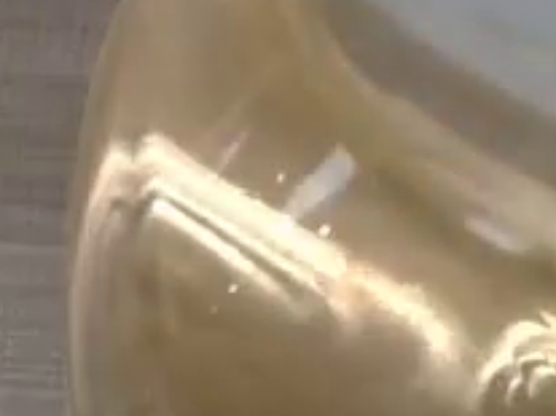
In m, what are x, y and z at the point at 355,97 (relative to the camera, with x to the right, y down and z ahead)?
(0.019, -0.027, 0.223)

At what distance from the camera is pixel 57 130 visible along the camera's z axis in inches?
8.65

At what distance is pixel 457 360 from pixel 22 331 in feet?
0.311

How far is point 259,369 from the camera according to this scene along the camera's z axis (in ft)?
0.600

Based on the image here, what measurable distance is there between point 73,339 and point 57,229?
0.031m

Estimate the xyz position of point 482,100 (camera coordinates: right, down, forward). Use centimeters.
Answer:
(5.1, -2.6, 22.8)

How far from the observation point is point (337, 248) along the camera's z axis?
196mm

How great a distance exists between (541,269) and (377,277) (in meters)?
0.037

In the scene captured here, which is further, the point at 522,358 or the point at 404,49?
the point at 404,49

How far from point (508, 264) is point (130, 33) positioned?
0.358 feet

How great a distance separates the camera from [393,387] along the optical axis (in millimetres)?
183

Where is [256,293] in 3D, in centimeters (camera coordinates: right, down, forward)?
(-0.5, 1.9, 19.0)

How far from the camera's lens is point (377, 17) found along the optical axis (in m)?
0.239

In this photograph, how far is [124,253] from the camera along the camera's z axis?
0.193m

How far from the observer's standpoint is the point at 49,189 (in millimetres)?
210

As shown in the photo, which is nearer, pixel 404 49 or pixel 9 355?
pixel 9 355

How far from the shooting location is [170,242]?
0.639 feet

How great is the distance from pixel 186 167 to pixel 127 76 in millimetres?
31

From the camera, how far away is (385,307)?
190 mm

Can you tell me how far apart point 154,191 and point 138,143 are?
0.048 feet
